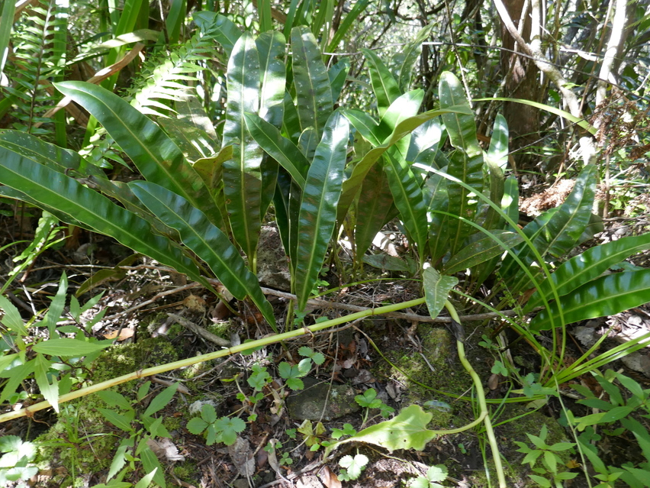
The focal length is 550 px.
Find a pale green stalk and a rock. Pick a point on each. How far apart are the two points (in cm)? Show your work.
Pale green stalk: at (156, 371), depth ≈ 69.9 cm
Rock: at (322, 402), depth ≈ 77.0 cm
Offset in the image plane ≈ 22.1 cm
Depth offset = 77.0 - 69.9 = 7.1 cm
Distance = sqrt(offset in the image plane^2 + depth offset^2) = sqrt(22.1^2 + 7.1^2) = 23.2 cm
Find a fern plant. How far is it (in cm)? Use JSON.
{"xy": [38, 66], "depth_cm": 90.4}
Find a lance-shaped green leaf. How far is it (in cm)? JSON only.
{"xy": [75, 203], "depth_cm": 67.1}
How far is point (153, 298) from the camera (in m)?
0.893
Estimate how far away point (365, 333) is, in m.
0.842
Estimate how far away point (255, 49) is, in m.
0.815
